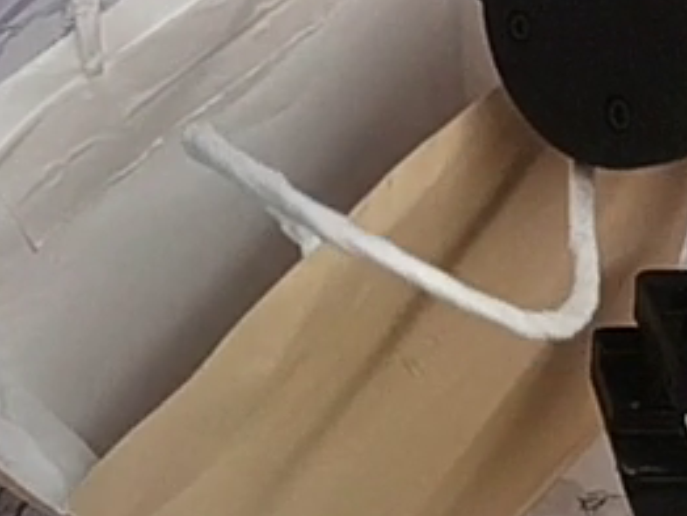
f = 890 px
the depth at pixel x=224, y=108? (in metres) It's 0.254 metres away.
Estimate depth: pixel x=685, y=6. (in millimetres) Roughly 127 millimetres from the viewpoint.
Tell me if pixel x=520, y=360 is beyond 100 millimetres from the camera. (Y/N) Y
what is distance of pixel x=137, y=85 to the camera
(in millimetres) About 232 millimetres.
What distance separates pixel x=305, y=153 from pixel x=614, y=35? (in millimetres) They're about 150 millimetres apart.
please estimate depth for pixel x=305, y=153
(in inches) 11.0 inches from the camera.
